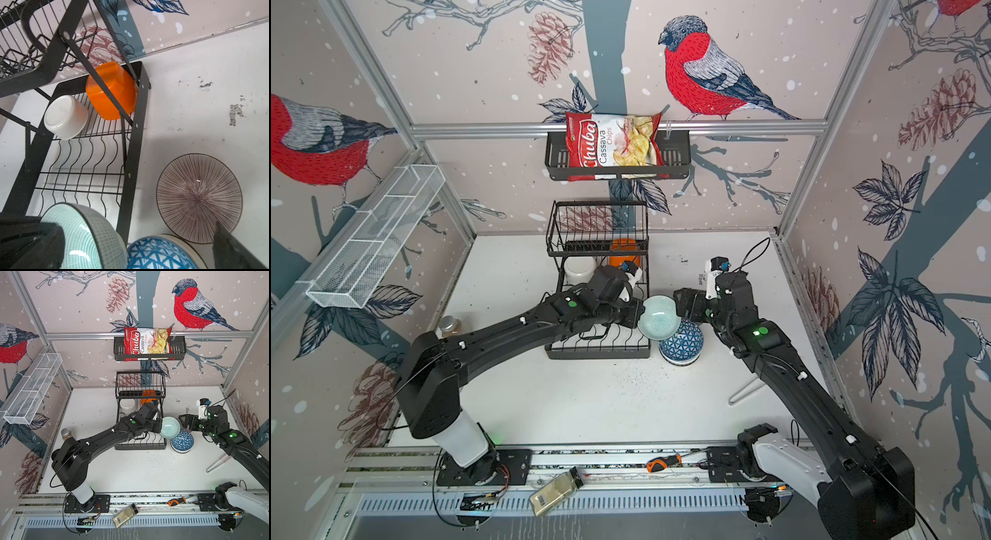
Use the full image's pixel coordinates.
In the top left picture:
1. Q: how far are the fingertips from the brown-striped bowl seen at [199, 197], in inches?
~8.0 in
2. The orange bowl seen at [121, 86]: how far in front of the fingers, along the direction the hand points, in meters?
~0.295 m
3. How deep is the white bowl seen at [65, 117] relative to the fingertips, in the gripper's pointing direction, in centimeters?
~31.7 cm
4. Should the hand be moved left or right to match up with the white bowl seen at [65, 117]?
left
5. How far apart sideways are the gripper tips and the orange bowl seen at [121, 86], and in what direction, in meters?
left: 0.034 m
